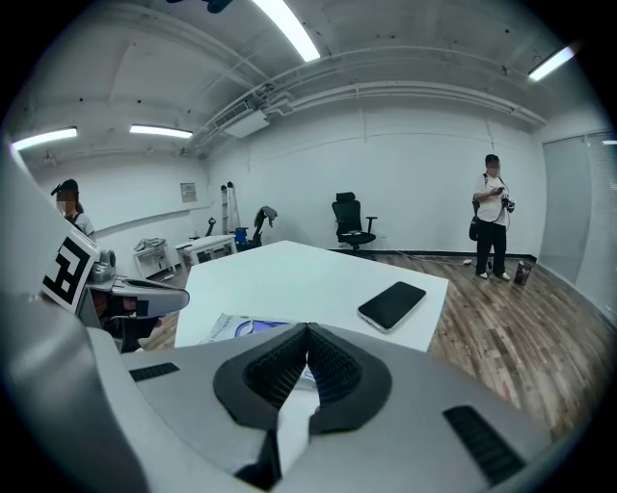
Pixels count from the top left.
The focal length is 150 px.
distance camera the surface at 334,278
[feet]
The camera is 1.4 ft from the surface at 334,278.
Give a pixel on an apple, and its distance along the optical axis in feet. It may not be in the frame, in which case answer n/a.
n/a
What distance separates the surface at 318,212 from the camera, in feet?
I'd say 8.9 ft.
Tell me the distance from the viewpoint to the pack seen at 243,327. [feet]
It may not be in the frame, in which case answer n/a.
Its depth is about 0.7 ft.
